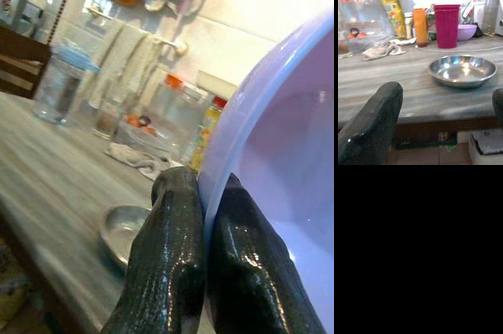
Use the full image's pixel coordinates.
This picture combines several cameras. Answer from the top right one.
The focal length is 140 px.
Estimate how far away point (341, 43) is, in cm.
52.3
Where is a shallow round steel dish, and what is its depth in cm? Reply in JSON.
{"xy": [462, 70], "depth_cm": 35.0}
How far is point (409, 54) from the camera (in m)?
0.528
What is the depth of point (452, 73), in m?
0.341
